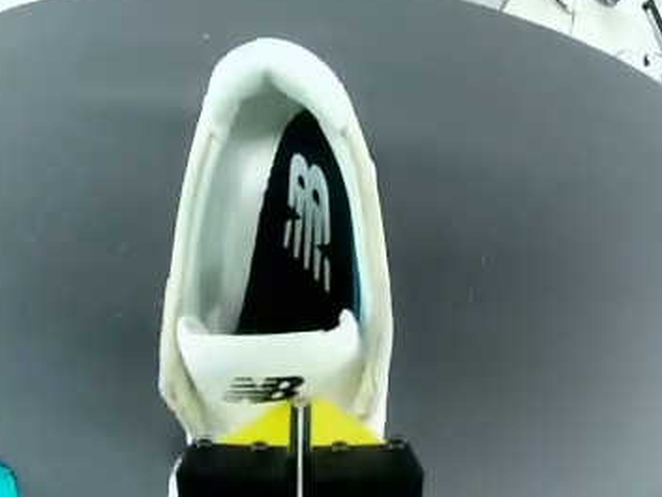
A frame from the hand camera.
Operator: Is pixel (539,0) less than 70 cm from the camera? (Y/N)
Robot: N.
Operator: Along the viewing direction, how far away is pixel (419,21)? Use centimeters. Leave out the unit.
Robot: 24.8
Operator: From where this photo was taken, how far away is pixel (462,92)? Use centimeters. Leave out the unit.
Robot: 24.3
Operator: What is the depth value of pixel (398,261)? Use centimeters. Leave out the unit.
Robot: 22.7
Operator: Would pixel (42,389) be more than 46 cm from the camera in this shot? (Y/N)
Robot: N.
